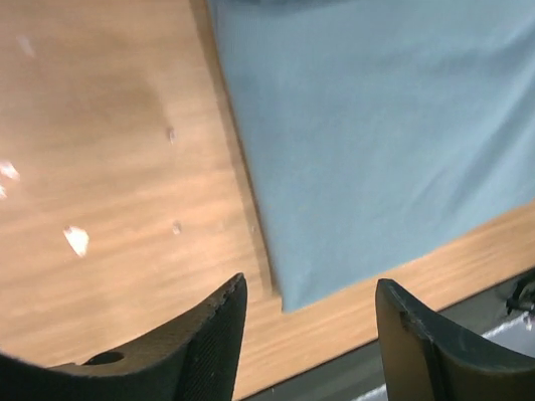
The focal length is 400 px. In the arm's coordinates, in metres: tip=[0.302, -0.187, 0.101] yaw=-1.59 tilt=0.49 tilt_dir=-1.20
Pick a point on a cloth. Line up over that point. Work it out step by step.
Cloth: pixel (403, 117)
Spot straight below the gripper: (241, 171)
Offset right in the image ≈ 0.091 m
Offset up in the image ≈ 0.019 m
Image right, in the arm's axes = (cos(yaw), sin(yaw)) = (cos(-1.59), sin(-1.59)) = (-0.019, -1.000)
Image up, in the arm's axes = (-sin(yaw), cos(yaw)) = (1.000, -0.019)
Move = offset right * image right + offset up * image up = 0.091 * (-0.019, -1.000) + 0.019 * (1.000, -0.019) = (0.017, -0.091) m
Goal = tip + move = (0.302, -0.187) + (0.017, -0.091) = (0.319, -0.278) m
Length of the move = sqrt(0.017^2 + (-0.091)^2) = 0.093 m
Lined up already (within 0.02 m)? 0.093 >= 0.02, so no
